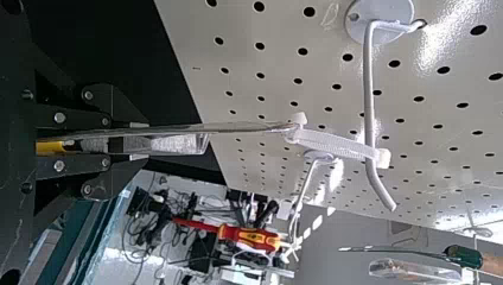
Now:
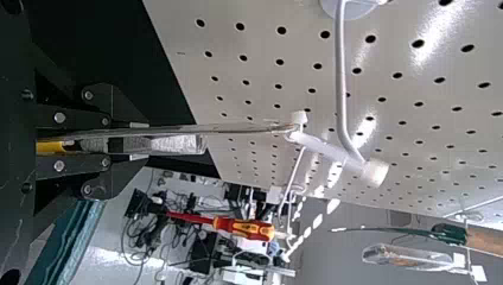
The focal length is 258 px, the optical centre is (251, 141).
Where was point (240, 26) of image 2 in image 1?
[260, 46]
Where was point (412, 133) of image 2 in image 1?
[427, 153]
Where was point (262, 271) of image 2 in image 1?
[261, 271]
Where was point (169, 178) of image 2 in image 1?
[170, 177]
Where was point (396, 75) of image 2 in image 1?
[418, 98]
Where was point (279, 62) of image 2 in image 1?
[297, 81]
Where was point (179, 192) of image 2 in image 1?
[181, 191]
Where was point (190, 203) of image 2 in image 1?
[191, 203]
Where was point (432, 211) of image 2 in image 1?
[440, 226]
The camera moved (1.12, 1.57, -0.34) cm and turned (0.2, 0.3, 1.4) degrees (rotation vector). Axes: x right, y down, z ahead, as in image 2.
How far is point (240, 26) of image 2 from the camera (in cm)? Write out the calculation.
In image 1: (260, 46)
Lens distortion: small
Corrected for the turn = (260, 46) rotated by (-0.2, -0.3, -1.4) degrees = (256, 47)
Parallax in y = 47 − 26 = 21 px
Pixels from centre = 47 − 141 = -94 px
Depth = (focal length × move down − pixels from centre × move ahead) / parallax = (258 × 1.57 − (-94) × (-0.34)) / 21 = (405.06 − 31.96) / 21 = 373.1 / 21 = 17.8 cm
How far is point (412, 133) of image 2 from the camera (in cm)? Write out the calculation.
In image 1: (427, 153)
Lens distortion: small
Corrected for the turn = (427, 153) rotated by (-0.2, -0.3, -1.4) degrees = (425, 150)
Parallax in y = 150 − 133 = 17 px
Pixels from centre = 150 − 141 = 9 px
Depth = (focal length × move down − pixels from centre × move ahead) / parallax = (258 × 1.57 − 9 × (-0.34)) / 17 = (405.06 − (-3.06)) / 17 = 408.12 / 17 = 24.0 cm
